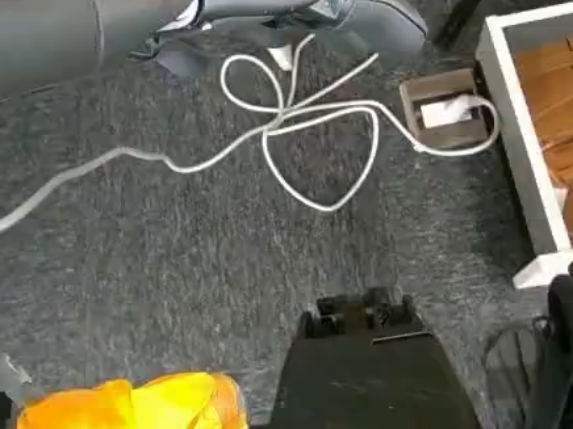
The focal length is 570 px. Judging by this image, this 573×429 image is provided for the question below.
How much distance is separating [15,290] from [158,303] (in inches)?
8.45

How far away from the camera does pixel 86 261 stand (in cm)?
80.2

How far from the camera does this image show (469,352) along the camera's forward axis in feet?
2.299

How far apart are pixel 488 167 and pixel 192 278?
0.423 metres

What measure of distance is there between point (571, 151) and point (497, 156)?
0.292 ft

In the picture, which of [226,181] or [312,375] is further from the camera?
[226,181]

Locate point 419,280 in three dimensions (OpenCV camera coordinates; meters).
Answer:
(0.170, 0.083, 0.728)

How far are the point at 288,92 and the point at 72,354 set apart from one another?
1.552ft

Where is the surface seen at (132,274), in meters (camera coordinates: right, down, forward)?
(-0.216, 0.084, 0.790)

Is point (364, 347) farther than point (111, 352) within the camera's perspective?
No

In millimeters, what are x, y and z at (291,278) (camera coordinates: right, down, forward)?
(6, 85, 759)

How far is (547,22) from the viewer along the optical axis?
673 mm

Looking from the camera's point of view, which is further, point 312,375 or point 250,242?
point 250,242

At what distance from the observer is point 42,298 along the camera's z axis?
2.621 feet

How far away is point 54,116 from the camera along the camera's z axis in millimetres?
847

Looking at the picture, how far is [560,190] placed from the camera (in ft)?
2.256

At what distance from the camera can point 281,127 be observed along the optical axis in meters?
0.797

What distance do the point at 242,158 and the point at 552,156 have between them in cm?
40.5

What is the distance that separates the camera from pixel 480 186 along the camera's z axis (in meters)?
0.736

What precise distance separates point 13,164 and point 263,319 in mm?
444

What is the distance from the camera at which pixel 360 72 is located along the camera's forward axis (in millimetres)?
793
